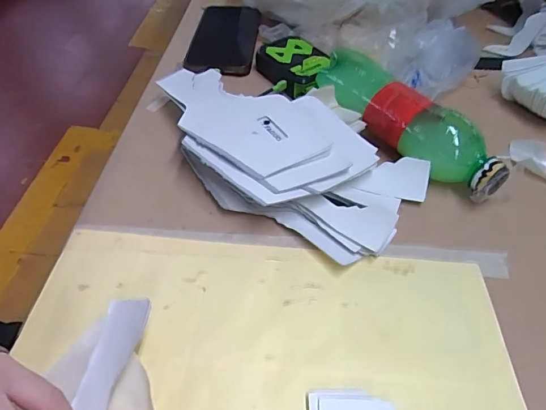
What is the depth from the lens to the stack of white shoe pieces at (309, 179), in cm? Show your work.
Opposite edges: (162, 79), (421, 201)
Real size across the view ≈ 26.2 cm
Apparent size = √((421 − 162)² + (201 − 79)²) = 286 px
Focal length ≈ 410 px
Distance from the camera = focal length × real size / apparent size = 410 × 26.2 / 286 = 37.6 cm
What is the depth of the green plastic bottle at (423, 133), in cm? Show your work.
Opposite edges: (330, 57), (500, 187)
Real size across the view ≈ 20.2 cm
Apparent size = √((500 − 330)² + (187 − 57)²) = 214 px
Distance from the camera = focal length × real size / apparent size = 410 × 20.2 / 214 = 38.7 cm
